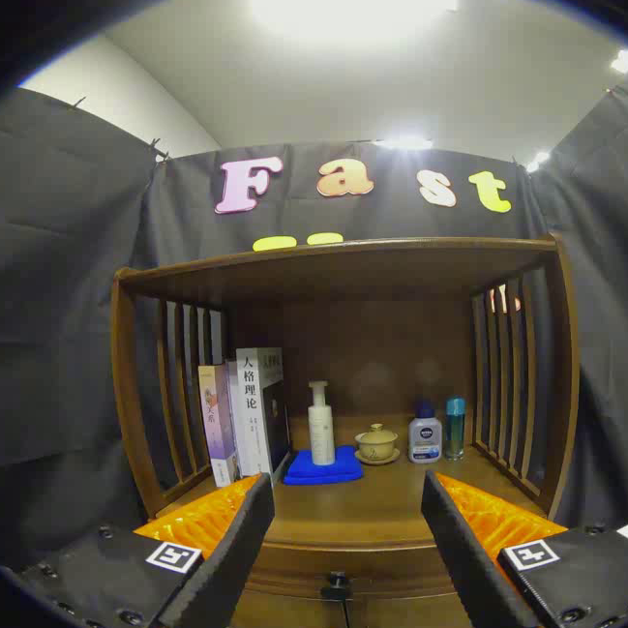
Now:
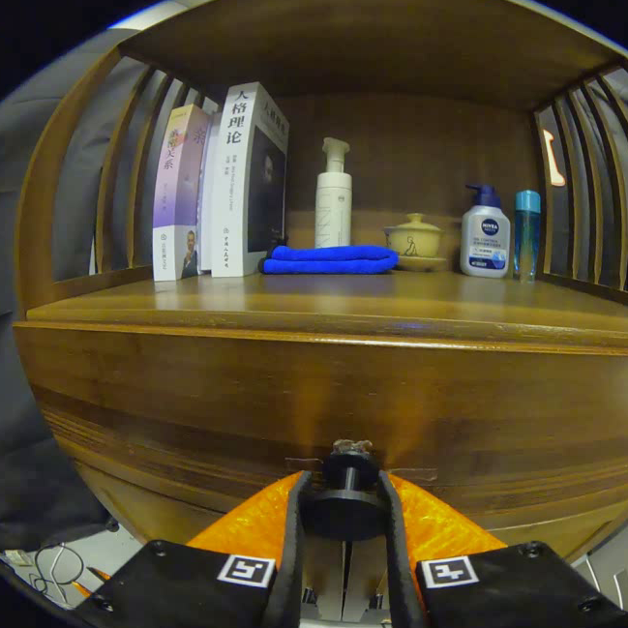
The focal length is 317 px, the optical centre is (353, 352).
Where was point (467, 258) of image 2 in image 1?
[412, 454]
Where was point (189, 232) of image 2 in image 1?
[232, 457]
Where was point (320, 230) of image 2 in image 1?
[315, 448]
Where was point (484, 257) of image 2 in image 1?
[423, 452]
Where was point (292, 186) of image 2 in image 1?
[290, 399]
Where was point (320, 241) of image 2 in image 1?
[315, 454]
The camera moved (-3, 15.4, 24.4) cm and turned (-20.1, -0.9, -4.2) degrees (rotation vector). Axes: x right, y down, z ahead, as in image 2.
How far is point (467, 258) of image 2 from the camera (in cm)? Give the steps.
Match in image 1: (412, 454)
Lens distortion: too large to triangulate
Estimated depth ≈ 36.2 cm
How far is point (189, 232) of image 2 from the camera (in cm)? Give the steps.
Match in image 1: (232, 457)
Lens distortion: too large to triangulate
Estimated depth ≈ 27.5 cm
